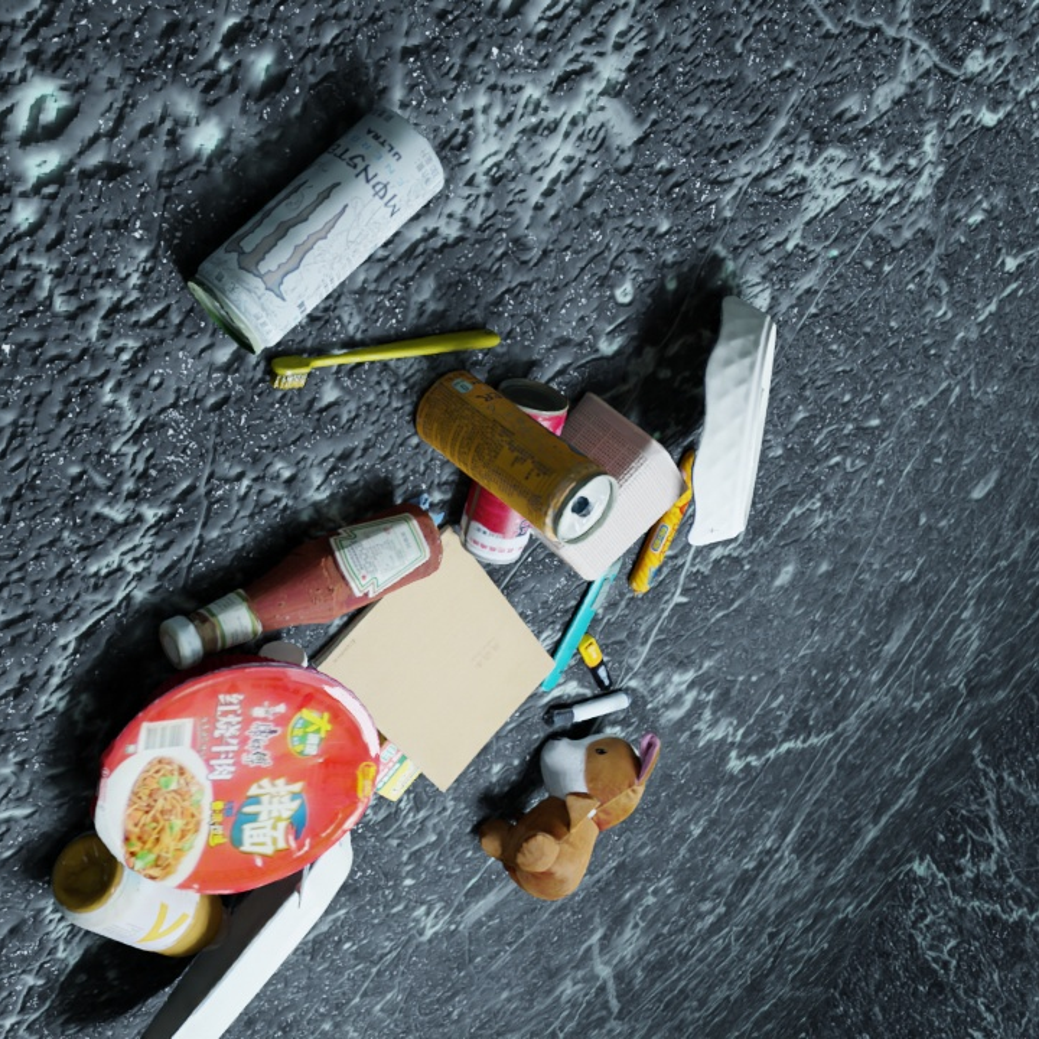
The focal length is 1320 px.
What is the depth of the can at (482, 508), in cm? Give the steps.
Opposite edges: (538, 381), (486, 564)
True size across the line of sight ≈ 14.2 cm
Apparent size = sqrt((538 - 486)^2 + (564 - 381)^2) = 190 px
Distance = focal length * true size / apparent size = 1320 * 14.2 / 190 = 98.7 cm
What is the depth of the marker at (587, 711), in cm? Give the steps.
Opposite edges: (544, 721), (631, 698)
True size across the line of sight ≈ 9.2 cm
Apparent size = sqrt((631 - 544)^2 + (721 - 698)^2) = 90 px
Distance = focal length * true size / apparent size = 1320 * 9.2 / 90 = 134.9 cm
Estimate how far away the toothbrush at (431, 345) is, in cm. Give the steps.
Opposite edges: (271, 375), (500, 342)
True size across the line of sight ≈ 15.0 cm
Apparent size = sqrt((500 - 271)^2 + (375 - 342)^2) = 231 px
Distance = focal length * true size / apparent size = 1320 * 15.0 / 231 = 85.7 cm
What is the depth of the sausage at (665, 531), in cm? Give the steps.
Opposite edges: (695, 455), (633, 593)
True size across the line of sight ≈ 14.1 cm
Apparent size = sqrt((695 - 633)^2 + (593 - 455)^2) = 151 px
Distance = focal length * true size / apparent size = 1320 * 14.1 / 151 = 123.3 cm
